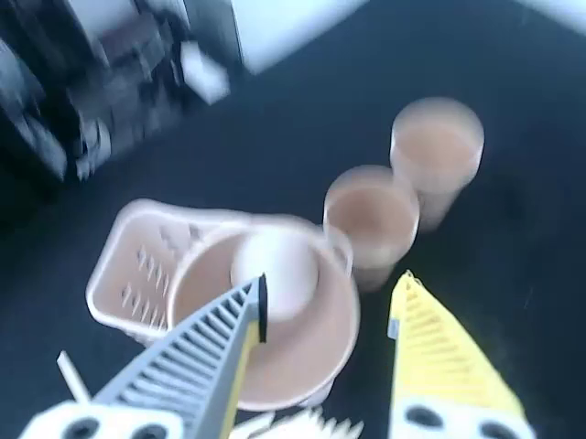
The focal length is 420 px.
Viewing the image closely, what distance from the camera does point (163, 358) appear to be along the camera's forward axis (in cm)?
9.2

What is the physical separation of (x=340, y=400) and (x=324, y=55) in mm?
474

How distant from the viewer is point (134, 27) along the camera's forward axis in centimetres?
140.0

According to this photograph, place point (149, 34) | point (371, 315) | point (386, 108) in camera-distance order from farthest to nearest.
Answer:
point (149, 34) > point (386, 108) > point (371, 315)

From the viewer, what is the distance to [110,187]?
1.688 ft

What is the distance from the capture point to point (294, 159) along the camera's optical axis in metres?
0.519

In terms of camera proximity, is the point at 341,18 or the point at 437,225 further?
the point at 341,18

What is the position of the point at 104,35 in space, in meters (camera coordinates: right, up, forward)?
(-0.589, 0.592, 1.383)

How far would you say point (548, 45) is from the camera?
613mm

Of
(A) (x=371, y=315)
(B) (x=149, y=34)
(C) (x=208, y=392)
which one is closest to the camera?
(C) (x=208, y=392)

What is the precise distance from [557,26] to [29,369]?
2.722ft

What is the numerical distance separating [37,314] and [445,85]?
0.571 meters

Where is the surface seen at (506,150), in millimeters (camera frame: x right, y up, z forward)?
(274, 78, 514)

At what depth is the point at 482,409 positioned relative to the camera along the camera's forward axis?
0.250ft

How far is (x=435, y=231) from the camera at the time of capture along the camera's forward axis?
458mm

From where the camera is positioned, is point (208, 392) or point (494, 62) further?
point (494, 62)

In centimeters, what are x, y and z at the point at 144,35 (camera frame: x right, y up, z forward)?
(-46.2, 59.6, 139.3)

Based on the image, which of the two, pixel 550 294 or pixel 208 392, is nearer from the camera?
pixel 208 392

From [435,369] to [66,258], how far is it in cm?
46.5

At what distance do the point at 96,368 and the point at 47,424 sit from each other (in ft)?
1.220

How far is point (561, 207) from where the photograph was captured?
0.468m

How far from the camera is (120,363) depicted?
399mm

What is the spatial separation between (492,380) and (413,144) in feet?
1.172
